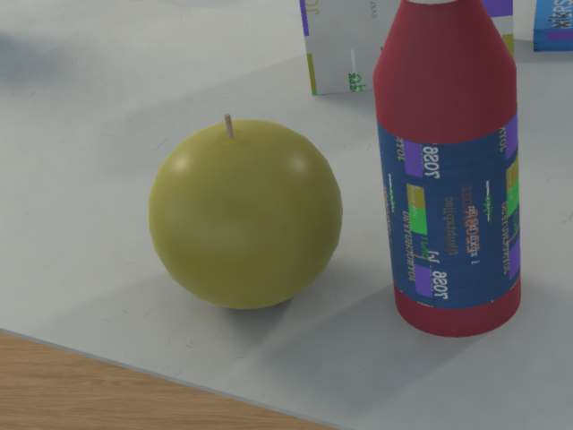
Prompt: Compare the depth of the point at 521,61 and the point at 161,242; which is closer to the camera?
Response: Of the point at 521,61 and the point at 161,242, the camera is closer to the point at 161,242.

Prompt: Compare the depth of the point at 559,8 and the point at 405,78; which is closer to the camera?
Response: Of the point at 559,8 and the point at 405,78, the camera is closer to the point at 405,78.

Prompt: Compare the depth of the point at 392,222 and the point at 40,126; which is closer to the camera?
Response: Of the point at 392,222 and the point at 40,126, the camera is closer to the point at 392,222.

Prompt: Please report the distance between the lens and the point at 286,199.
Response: Along the camera's viewing axis, the point at 286,199 is 44.2 centimeters out.

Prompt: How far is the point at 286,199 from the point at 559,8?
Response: Straight-line distance, the point at 286,199 to the point at 559,8: 29.4 centimeters.

